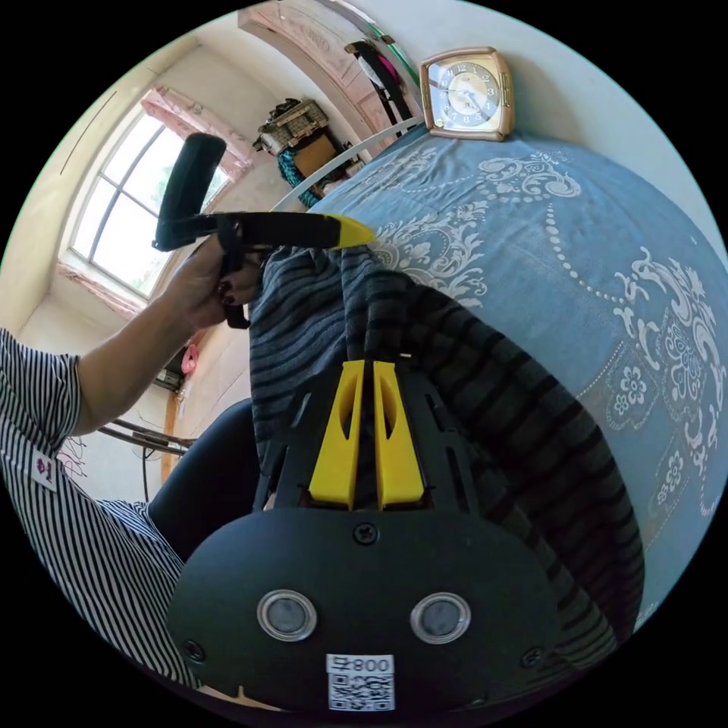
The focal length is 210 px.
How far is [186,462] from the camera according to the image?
285 millimetres

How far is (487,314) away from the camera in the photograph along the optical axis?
239 millimetres

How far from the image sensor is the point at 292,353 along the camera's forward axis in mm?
361

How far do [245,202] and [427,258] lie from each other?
3316mm

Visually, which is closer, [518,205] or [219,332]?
[518,205]

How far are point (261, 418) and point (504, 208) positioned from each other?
1.845 ft

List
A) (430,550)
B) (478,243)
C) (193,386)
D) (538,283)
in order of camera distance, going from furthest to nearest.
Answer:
(193,386), (478,243), (538,283), (430,550)

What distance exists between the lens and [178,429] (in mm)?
2540

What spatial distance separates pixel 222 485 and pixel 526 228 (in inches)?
26.17

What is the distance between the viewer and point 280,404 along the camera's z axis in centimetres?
31.9

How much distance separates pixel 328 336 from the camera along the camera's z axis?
0.321 metres

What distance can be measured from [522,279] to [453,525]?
0.306 metres

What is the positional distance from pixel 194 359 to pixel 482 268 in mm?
4170

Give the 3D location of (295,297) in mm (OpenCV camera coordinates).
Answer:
(-140, -141, 388)

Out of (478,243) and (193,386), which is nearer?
(478,243)

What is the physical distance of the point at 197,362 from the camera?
117.31 inches

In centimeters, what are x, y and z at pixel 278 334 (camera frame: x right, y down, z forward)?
(-17.3, -7.1, 39.2)

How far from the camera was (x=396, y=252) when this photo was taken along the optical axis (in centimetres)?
36.7

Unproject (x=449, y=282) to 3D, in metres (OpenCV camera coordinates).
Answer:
(0.120, -0.129, 0.285)

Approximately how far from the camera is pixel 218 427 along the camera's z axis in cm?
33.3

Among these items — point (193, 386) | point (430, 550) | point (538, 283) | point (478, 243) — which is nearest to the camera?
point (430, 550)

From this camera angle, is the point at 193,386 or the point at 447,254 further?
the point at 193,386

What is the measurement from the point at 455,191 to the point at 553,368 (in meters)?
0.439
